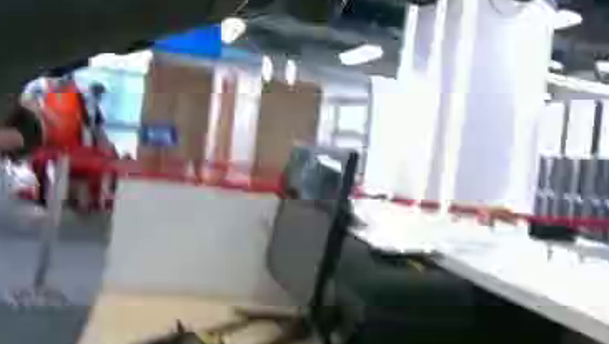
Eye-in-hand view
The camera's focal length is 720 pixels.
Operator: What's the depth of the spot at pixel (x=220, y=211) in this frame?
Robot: About 1.63 meters.
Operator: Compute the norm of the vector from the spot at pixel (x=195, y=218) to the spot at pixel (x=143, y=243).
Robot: It comes to 0.12 meters.
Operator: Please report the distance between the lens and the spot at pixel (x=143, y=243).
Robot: It's 1.62 meters away.
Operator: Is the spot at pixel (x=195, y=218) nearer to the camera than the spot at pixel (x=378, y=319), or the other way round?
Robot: The spot at pixel (x=378, y=319).
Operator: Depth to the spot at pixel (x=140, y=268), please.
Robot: Roughly 1.61 meters.
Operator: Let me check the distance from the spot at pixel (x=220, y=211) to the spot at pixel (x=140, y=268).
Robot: My estimate is 0.20 meters.
